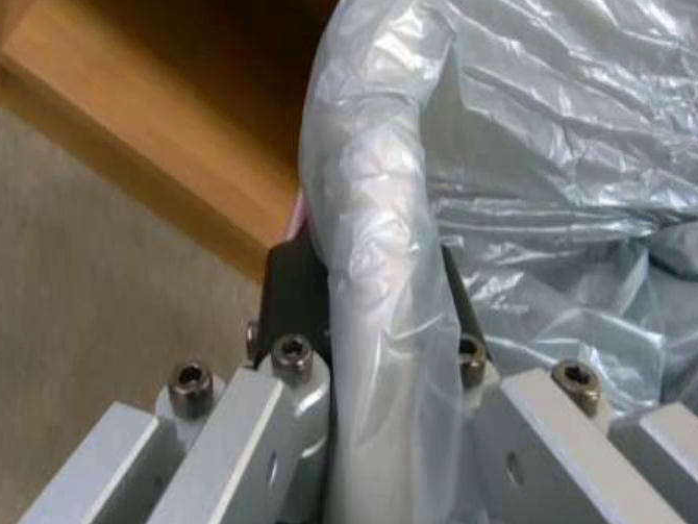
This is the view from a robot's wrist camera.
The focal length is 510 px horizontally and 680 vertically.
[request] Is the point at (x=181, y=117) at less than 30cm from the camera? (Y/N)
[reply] N.
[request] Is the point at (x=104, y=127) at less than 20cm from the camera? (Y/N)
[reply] N.
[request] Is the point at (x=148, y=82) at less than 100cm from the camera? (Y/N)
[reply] Y.
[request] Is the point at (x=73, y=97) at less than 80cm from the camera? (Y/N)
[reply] Y.
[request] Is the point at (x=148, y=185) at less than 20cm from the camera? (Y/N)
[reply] N.
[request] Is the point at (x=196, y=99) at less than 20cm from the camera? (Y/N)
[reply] N.
